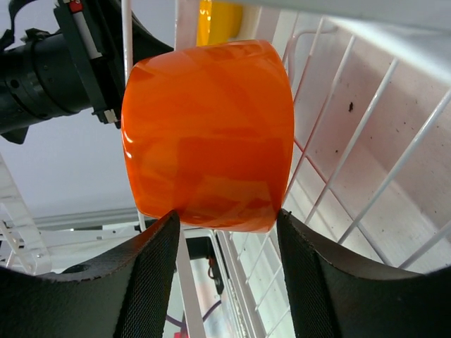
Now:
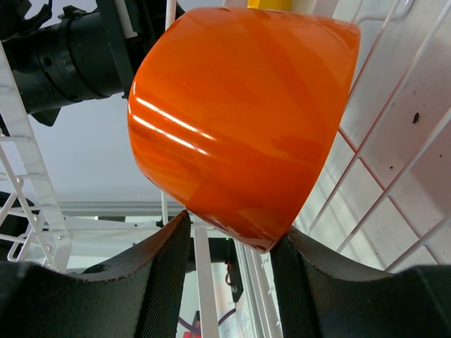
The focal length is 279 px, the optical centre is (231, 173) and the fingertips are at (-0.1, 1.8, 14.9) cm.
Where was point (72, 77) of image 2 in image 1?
[41, 97]
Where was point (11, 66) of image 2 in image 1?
out of view
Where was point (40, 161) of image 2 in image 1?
[12, 185]
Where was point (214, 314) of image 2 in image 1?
[198, 312]
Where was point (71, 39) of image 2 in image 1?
[37, 61]
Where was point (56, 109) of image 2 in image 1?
[25, 127]
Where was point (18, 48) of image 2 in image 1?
out of view
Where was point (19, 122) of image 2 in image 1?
out of view
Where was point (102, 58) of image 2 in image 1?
[69, 77]
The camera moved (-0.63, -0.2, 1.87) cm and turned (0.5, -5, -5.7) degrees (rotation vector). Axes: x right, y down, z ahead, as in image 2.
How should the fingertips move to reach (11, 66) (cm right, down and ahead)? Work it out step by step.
In image 1: out of view, so can't triangulate
Depth by eye: about 18.7 cm
Right of the camera: about -15.0 cm
Down from the camera: about -7.3 cm
Offset = (right, down, depth) - fingertips = (-15.0, -7.3, 18.7) - (-0.1, 1.8, 14.9) = (-14.9, -9.1, 3.8) cm
Between the fingers? no
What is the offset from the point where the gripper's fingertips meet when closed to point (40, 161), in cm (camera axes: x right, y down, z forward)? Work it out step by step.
In image 1: (12, 185)
Lens distortion: small
Corrected for the turn = (12, 185) rotated by (-0.5, 5, 5.7) degrees = (49, 167)
Disparity in x = 49 - 40 = 9 px, too small to triangulate
Depth by eye: about 21.2 cm
Right of the camera: about -14.7 cm
Down from the camera: about -0.9 cm
Offset = (right, down, depth) - fingertips = (-14.7, -0.9, 21.2) - (-0.1, 1.8, 14.9) = (-14.6, -2.7, 6.3) cm
Between the fingers? no
